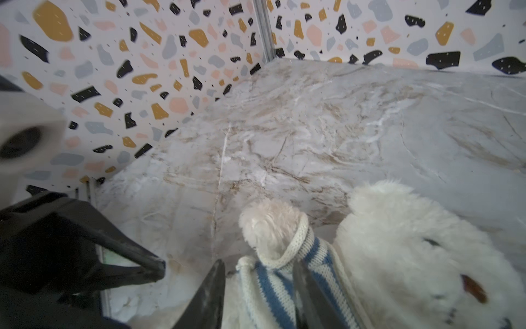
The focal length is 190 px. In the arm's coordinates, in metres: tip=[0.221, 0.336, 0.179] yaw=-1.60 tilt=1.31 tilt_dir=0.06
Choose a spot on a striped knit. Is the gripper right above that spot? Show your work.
Striped knit: at (265, 275)
Spot straight below the gripper: (301, 325)
Offset right in the image ≈ -0.011 m
Offset up in the image ≈ 0.017 m
Image right, in the arm's axes = (cos(yaw), sin(yaw)) = (cos(-1.60), sin(-1.60)) = (-0.029, -1.000)
Image up, in the arm's axes = (-sin(yaw), cos(yaw)) = (1.000, -0.029)
Move = offset right × image right + offset up × image up = -0.011 × (-0.029, -1.000) + 0.017 × (1.000, -0.029) = (0.017, 0.011) m
Goal = tip + move = (0.221, 0.336) + (0.017, 0.011) = (0.238, 0.347) m
Length of the move = √(0.017² + 0.011²) = 0.02025 m
Lined up (within 0.02 m)? 0.02025 ≥ 0.02, so no
